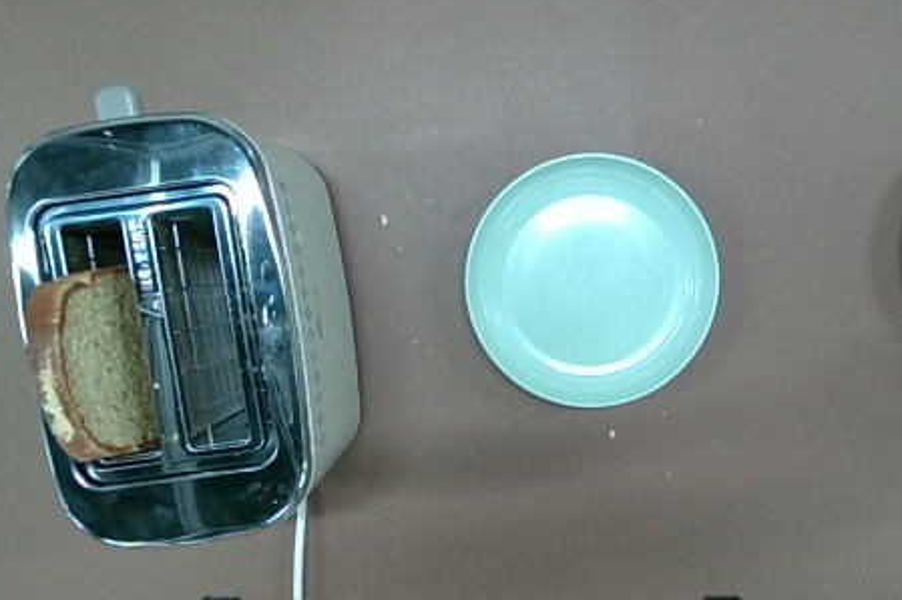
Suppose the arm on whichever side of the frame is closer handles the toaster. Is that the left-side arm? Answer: yes
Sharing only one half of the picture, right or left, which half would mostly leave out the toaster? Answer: right
